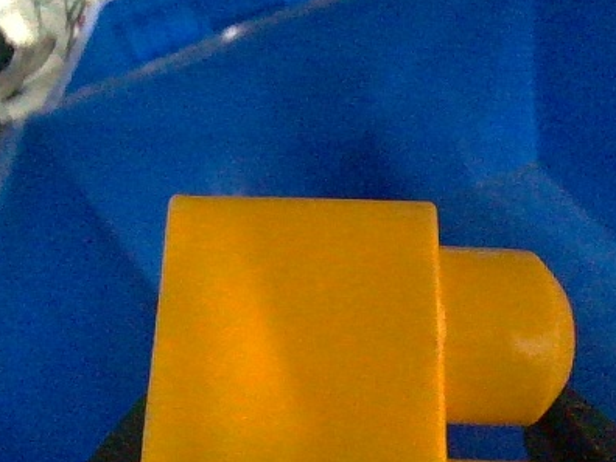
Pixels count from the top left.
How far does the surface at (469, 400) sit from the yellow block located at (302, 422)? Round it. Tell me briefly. I'd say 2 cm.
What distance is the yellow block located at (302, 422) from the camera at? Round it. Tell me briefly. I'd say 7 cm.
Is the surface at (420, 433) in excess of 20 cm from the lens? No.
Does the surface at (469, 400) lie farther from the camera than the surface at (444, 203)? No.
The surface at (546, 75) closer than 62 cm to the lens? Yes.
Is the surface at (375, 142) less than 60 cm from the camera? Yes.
